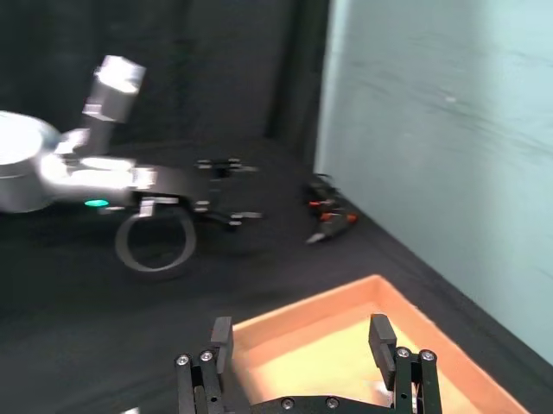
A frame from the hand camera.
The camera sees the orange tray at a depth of 14.6 inches.
